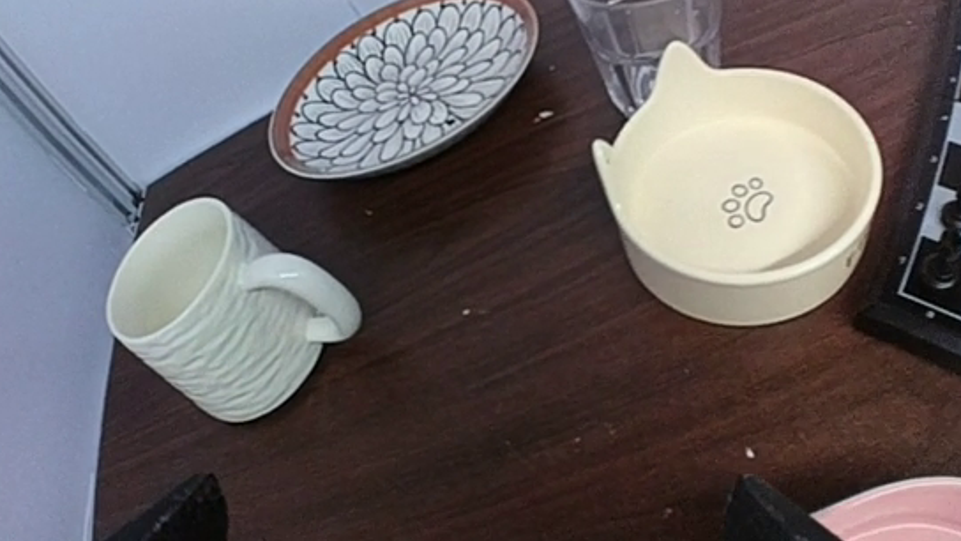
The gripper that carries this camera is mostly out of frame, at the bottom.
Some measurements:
how far from the cream cat bowl located at <742, 177> are the gripper tips right now
A: 0.059 m B: 0.030 m C: 0.233 m D: 0.117 m
Answer:
C
gripper has to go left to reach the pink bowl located at <942, 534>?
A: No B: Yes
Answer:
A
How far forward of the tool tip is the pink bowl located at <942, 534>, along the tool axis (m)?
Answer:
0.020 m
Please tell me how far I should go up or down in the gripper frame to center on the pink bowl located at <942, 534>.
A: up: 0.075 m B: down: 0.075 m
Answer:
B
